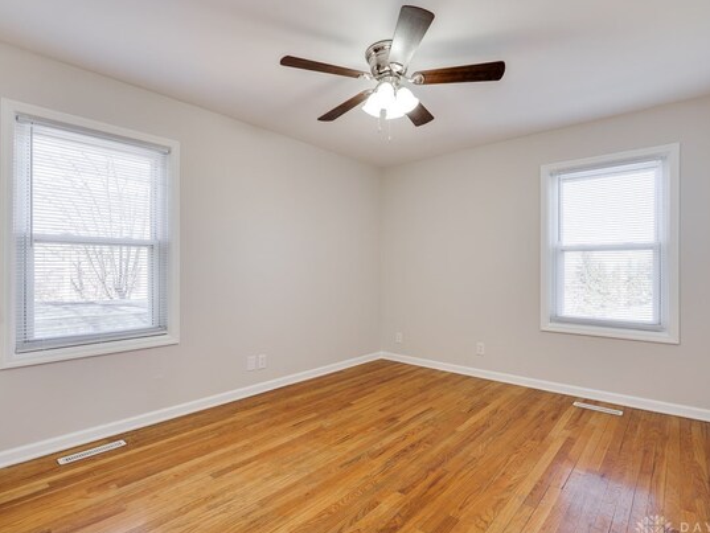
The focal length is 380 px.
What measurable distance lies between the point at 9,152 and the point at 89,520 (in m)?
2.18

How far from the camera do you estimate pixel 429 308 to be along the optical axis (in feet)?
15.5

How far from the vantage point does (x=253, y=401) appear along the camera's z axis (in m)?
3.49

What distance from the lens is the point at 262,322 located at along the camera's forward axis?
3.79m

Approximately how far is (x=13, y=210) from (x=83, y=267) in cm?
52

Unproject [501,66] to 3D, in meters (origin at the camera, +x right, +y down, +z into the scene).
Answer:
(0.76, -1.03, 1.95)

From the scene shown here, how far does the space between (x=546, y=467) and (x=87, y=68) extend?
403cm

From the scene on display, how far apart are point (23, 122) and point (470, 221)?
156 inches

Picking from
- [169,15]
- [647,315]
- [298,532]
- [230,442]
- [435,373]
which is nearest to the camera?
[298,532]

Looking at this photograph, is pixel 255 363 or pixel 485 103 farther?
pixel 255 363

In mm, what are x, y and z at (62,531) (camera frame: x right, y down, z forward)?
(-1370, 1241, 1782)

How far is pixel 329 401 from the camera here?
348 centimetres

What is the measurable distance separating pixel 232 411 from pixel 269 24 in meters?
2.88

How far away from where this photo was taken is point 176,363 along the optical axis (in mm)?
3156

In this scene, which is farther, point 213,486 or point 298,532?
point 213,486

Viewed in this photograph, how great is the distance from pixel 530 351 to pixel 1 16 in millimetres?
4737

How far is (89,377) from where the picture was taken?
8.84 feet

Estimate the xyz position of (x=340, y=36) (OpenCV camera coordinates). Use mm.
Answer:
(-86, -1369, 2262)

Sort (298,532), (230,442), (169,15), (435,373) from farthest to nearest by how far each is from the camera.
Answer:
(435,373) → (230,442) → (169,15) → (298,532)

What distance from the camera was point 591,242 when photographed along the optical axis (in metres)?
3.60

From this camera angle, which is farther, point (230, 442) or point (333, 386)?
point (333, 386)

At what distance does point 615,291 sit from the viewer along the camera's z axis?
347cm

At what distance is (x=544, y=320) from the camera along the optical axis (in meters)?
3.79
